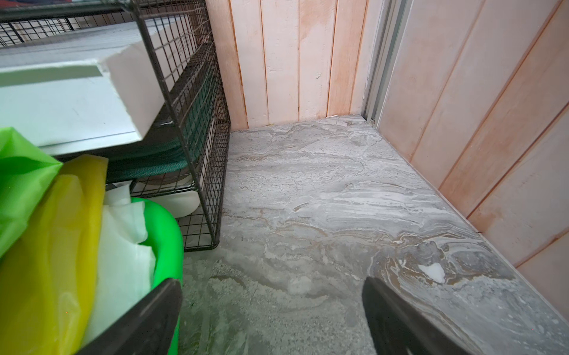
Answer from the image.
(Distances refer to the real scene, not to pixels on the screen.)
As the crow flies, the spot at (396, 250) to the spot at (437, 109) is 23.0 centimetres.
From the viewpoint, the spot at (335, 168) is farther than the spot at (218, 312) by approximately 13.9 centimetres.
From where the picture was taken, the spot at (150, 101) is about 13.2 centimetres away.
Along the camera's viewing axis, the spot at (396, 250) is 21.9 centimetres out.
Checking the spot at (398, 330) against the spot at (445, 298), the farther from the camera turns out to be the spot at (445, 298).
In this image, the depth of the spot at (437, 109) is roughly 31.0 centimetres.
